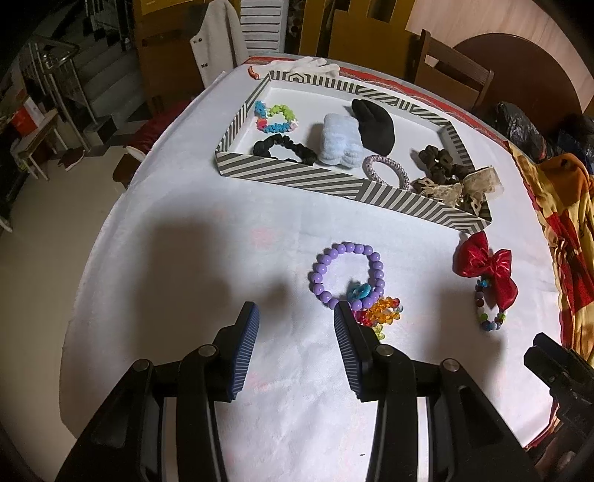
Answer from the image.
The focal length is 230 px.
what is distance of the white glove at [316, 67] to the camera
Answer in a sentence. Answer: The range from the camera to the white glove at [316, 67] is 37.5 cm.
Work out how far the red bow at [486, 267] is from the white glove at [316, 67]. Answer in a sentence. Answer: distance from the red bow at [486, 267] to the white glove at [316, 67] is roughly 48.5 cm
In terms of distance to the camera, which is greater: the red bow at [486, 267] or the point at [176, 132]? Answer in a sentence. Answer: In this photo, of the red bow at [486, 267] and the point at [176, 132], the more distant one is the point at [176, 132].
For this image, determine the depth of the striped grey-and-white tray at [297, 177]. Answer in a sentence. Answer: The picture puts the striped grey-and-white tray at [297, 177] at a depth of 21.5 cm.
